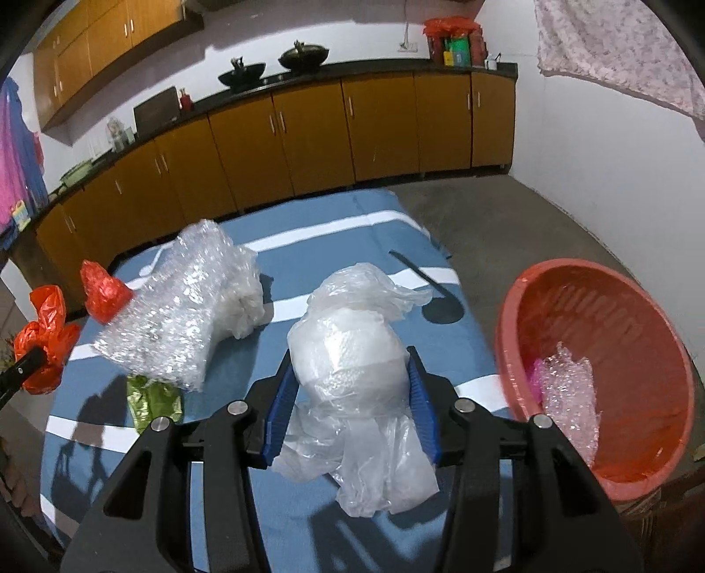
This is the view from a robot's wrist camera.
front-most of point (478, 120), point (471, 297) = point (471, 297)
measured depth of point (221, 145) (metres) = 1.26
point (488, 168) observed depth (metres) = 1.68
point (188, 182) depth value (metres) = 1.34
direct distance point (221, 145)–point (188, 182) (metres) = 0.32
